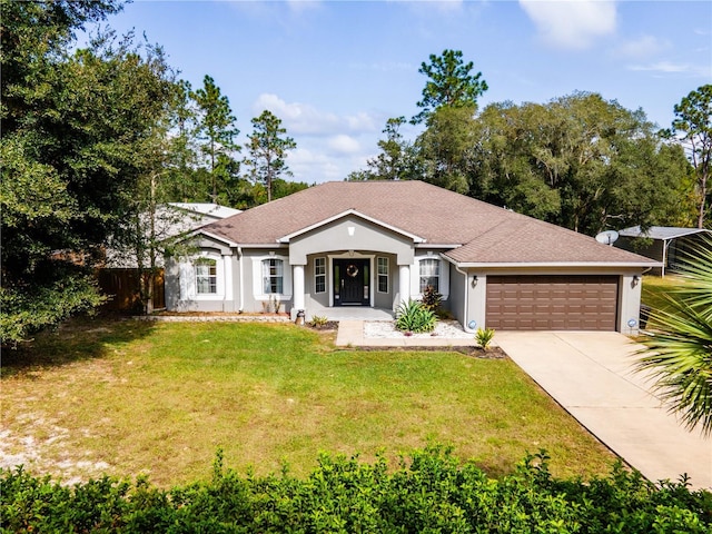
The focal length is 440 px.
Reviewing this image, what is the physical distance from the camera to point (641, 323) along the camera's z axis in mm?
15836

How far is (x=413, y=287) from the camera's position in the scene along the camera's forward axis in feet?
59.4

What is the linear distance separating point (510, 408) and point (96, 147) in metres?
10.9

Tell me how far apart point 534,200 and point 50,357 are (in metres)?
26.5

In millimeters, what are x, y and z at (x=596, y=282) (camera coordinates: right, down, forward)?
(8520, 531, 15664)

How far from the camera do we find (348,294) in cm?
1891

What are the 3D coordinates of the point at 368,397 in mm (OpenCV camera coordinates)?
(282, 2881, 9758)

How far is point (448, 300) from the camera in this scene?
18188mm

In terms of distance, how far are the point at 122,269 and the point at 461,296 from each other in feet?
45.2

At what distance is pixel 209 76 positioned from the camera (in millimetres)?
42250

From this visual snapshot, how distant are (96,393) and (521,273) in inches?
519

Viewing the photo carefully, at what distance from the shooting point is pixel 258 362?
40.3ft

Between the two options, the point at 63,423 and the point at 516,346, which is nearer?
the point at 63,423

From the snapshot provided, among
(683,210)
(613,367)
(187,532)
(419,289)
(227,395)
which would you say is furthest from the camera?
(683,210)

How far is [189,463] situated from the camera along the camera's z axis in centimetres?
703

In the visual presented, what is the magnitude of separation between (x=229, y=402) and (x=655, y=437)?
8.28 meters

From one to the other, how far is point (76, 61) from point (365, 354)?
10.4 metres

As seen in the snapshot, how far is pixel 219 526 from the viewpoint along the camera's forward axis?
3.69 m

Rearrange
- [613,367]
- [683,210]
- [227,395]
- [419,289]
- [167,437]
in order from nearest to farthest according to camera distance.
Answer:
1. [167,437]
2. [227,395]
3. [613,367]
4. [419,289]
5. [683,210]

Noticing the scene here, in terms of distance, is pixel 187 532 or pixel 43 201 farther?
pixel 43 201

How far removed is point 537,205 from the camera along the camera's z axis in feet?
93.8

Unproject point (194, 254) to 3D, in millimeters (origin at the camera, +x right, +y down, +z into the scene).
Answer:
(-6203, -490, 16969)

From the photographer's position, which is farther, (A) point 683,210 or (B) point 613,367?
(A) point 683,210
